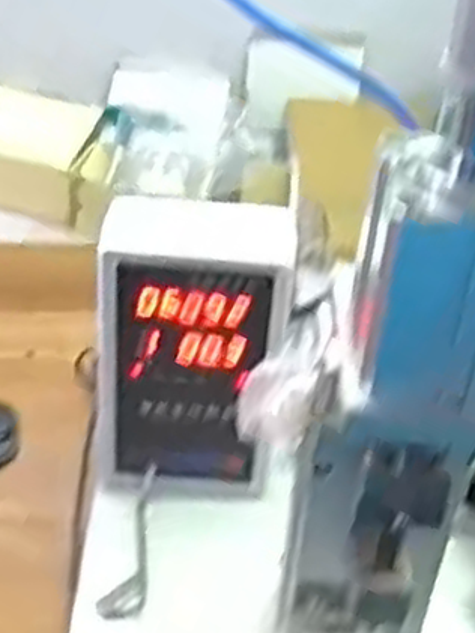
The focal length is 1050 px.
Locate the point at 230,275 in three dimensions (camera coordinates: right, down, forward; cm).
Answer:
(-0.4, -2.2, 58.5)

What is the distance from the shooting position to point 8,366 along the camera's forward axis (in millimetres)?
804

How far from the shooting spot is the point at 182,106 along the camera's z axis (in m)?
1.065

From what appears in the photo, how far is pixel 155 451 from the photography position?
0.650m

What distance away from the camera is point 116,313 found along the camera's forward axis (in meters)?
0.592

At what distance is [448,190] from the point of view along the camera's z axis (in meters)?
0.364

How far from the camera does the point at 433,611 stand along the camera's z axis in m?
0.582

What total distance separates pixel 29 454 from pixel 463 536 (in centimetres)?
29.7

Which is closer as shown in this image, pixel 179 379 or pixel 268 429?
pixel 268 429

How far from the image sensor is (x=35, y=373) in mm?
800

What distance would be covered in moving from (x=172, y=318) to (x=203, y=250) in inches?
1.80

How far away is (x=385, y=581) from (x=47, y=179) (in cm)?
67.5

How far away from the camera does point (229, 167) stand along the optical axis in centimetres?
103.2

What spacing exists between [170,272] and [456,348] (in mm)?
249

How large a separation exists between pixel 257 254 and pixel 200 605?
7.88 inches

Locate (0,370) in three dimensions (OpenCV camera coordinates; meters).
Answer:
(-0.182, 0.042, 0.797)

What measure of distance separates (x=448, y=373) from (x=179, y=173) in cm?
65.8

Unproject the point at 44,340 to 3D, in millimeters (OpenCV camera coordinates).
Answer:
(-156, 20, 840)

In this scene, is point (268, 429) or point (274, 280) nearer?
point (268, 429)

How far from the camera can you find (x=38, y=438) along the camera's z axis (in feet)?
2.413
